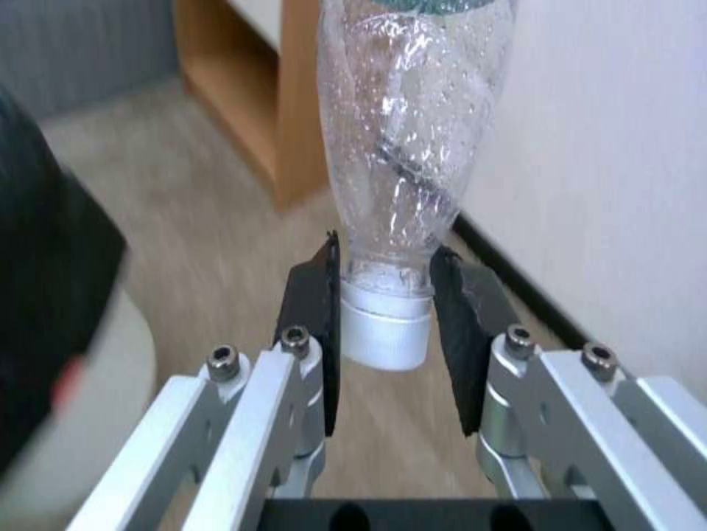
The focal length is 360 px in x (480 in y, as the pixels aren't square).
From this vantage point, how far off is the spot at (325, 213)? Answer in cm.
Roughly 83 cm from the viewpoint.
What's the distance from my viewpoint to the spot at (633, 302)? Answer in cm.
Depth: 63 cm.
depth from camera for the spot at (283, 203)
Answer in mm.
It's 772 mm away.
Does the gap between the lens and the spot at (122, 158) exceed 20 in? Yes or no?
Yes.
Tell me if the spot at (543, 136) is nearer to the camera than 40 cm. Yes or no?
No.
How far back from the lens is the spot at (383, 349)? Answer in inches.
Maybe 5 in.
